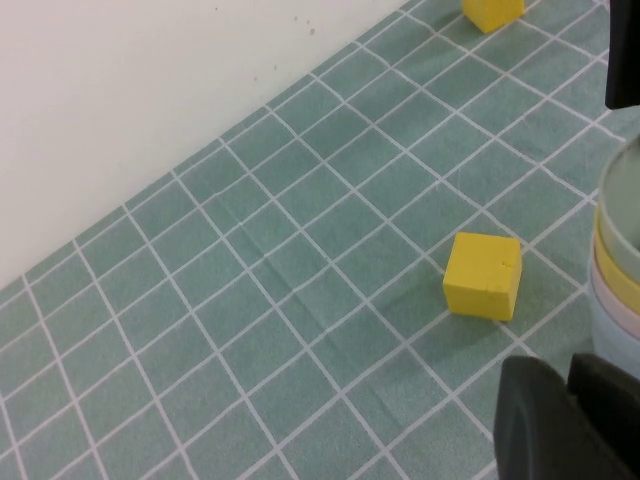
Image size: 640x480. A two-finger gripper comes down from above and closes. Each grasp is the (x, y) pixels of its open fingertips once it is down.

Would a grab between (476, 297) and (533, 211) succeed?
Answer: No

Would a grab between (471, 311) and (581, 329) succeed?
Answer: No

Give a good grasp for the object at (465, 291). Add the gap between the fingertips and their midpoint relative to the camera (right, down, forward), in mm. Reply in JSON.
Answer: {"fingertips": [[437, 278], [538, 295]], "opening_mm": 58, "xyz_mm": [95, 24, 355]}

